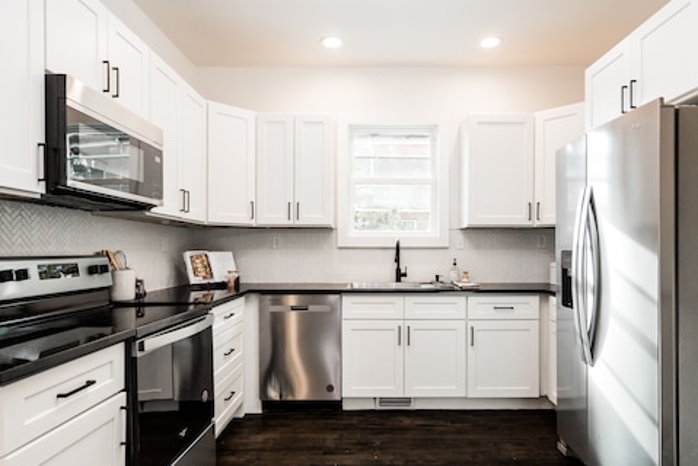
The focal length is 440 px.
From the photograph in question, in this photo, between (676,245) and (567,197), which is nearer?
(676,245)

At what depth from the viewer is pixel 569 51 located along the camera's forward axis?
3.62 m

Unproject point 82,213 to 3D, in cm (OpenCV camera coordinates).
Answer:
(-141, -10, 242)

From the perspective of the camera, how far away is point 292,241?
390 centimetres

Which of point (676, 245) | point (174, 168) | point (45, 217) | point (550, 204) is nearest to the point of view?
point (676, 245)

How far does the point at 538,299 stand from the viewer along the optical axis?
10.5 ft

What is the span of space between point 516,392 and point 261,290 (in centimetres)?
204

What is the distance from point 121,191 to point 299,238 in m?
1.97

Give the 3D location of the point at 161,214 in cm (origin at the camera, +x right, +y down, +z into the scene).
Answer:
(-109, -10, 265)

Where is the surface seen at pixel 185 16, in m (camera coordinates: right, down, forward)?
(-1.11, -1.48, 3.18)

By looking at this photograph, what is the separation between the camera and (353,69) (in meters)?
3.96

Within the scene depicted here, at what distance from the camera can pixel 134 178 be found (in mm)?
2157

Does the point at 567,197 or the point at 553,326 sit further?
the point at 553,326

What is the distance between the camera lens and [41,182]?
5.34 ft

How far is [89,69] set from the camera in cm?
195

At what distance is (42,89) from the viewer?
1649 millimetres

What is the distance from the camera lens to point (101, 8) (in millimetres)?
2056

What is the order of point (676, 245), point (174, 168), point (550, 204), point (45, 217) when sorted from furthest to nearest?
point (550, 204) > point (174, 168) > point (45, 217) > point (676, 245)

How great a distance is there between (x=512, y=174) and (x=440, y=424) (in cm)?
199

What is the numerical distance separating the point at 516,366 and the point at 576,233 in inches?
54.8

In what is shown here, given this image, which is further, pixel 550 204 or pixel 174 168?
pixel 550 204

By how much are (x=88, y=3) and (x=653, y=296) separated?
102 inches

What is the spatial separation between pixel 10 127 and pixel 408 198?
2954 millimetres
